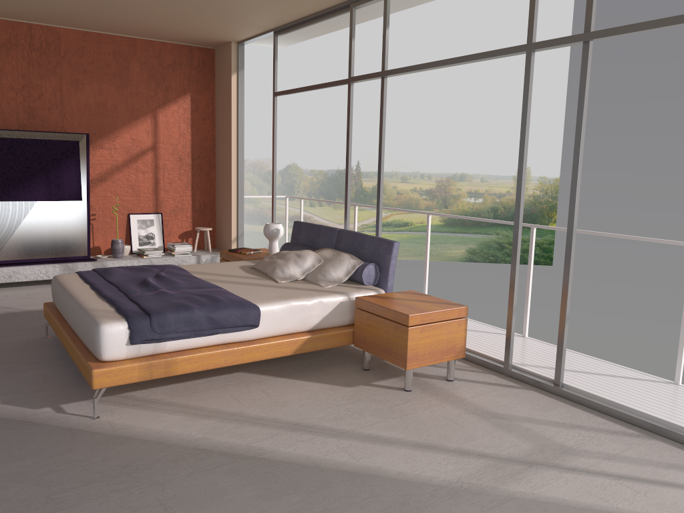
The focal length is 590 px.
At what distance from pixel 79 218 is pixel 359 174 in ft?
59.8

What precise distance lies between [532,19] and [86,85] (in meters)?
5.79

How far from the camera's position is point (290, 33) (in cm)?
741

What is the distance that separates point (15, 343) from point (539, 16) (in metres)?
23.4

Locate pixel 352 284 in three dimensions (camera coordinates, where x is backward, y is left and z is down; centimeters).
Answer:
(-490, -9, 23)

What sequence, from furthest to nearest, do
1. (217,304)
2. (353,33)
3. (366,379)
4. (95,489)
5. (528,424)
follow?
(353,33), (366,379), (217,304), (528,424), (95,489)

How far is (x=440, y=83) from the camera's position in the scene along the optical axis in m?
24.0

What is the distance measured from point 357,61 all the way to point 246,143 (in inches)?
226

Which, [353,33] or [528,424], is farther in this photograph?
[353,33]

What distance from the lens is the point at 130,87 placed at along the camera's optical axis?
25.9ft

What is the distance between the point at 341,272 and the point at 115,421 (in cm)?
212

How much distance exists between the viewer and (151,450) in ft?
10.5

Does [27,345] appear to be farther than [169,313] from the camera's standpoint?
Yes

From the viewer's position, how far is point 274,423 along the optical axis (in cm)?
357

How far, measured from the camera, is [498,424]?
3.63m

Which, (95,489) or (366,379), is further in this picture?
(366,379)

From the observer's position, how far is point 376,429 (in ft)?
11.6

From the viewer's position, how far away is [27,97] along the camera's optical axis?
7.24 meters

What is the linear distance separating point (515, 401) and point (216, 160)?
19.8ft

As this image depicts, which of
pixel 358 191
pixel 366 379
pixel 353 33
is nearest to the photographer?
pixel 366 379

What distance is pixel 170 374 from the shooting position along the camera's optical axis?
3.79m

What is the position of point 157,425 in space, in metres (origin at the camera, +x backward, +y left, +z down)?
(-3.50, 1.09, 1.00)

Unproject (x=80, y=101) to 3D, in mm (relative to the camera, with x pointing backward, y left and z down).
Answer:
(-7570, 3342, -1976)
